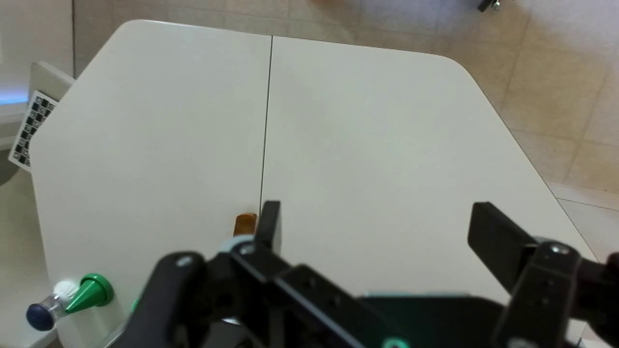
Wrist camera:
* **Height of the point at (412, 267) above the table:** 0.000 m
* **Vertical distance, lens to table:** 0.452 m
